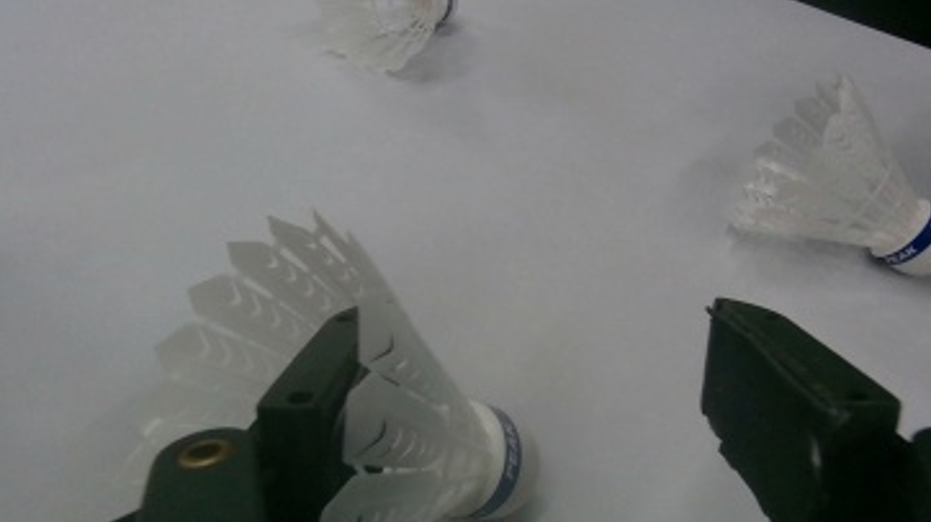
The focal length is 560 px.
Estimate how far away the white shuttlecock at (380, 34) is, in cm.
29.6
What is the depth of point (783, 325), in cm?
9.0
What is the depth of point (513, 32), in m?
0.322
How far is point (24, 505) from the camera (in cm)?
12.6
